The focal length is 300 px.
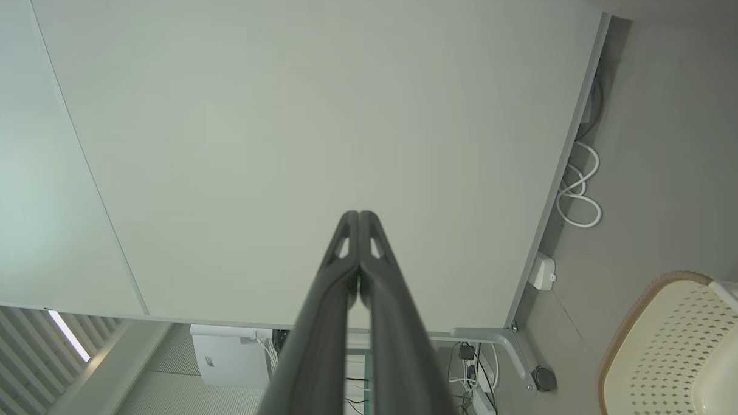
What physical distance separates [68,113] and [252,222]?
485mm

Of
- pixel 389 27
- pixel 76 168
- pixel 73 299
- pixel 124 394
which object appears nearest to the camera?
pixel 389 27

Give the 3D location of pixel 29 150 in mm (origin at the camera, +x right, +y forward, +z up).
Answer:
(-864, 691, 143)

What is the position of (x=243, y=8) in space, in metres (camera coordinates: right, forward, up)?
(-0.244, 0.558, 0.387)

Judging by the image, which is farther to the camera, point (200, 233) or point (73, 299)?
point (73, 299)

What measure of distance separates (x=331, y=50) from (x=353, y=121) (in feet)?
0.486

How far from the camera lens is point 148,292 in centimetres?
92.3

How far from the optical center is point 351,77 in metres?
0.620

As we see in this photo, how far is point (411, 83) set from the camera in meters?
0.625

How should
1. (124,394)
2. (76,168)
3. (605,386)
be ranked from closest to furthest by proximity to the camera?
1. (605,386)
2. (76,168)
3. (124,394)

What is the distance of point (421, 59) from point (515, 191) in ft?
1.284

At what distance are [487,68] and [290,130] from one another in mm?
443

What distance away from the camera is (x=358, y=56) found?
1.972ft

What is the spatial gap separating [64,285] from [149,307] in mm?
285

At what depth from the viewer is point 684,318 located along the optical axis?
0.392 meters

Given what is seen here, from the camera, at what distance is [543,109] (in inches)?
25.44

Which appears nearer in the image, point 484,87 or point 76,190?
point 484,87

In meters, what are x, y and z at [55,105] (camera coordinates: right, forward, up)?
(-0.726, 0.634, 0.236)

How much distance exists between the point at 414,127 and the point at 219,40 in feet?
1.455

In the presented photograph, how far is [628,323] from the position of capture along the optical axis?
15.97 inches

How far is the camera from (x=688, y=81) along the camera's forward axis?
0.470 meters

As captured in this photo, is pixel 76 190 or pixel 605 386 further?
pixel 76 190

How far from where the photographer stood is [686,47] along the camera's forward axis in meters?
0.468
